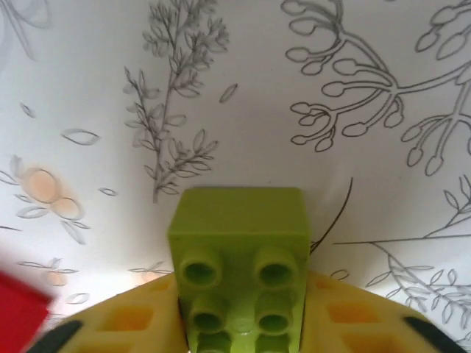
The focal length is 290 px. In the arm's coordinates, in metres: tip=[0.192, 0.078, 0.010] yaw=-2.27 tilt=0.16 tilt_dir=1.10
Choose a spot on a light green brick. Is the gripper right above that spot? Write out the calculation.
Light green brick: pixel (239, 250)
Spot straight below the gripper: (241, 285)
Offset right in the picture ≈ 0.002 m
Offset up in the picture ≈ 0.028 m
Picture right, in the arm's axes = (cos(yaw), sin(yaw)) = (cos(-2.27), sin(-2.27)) = (-0.644, -0.765)
Picture up, in the arm's axes = (-sin(yaw), cos(yaw)) = (0.765, -0.644)
Move = offset right × picture right + offset up × picture up = 0.002 × (-0.644, -0.765) + 0.028 × (0.765, -0.644) = (0.020, -0.020) m
New position = tip + move = (0.192, 0.078) + (0.020, -0.020) = (0.212, 0.058) m
Distance to move = √(0.020² + (-0.020)²) = 0.028 m
Lined up (within 0.02 m)? 0.028 ≥ 0.02, so no
